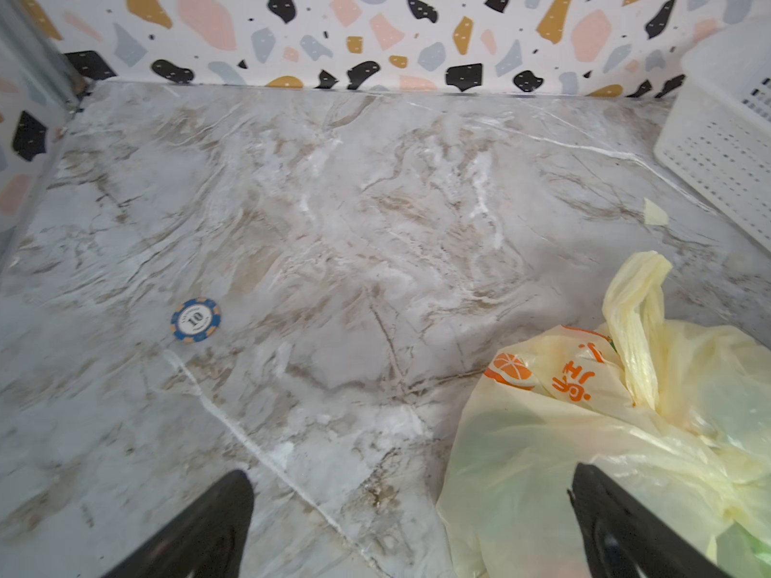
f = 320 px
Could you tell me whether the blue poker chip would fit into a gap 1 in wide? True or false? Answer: False
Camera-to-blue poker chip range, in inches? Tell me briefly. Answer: That's 11 in.
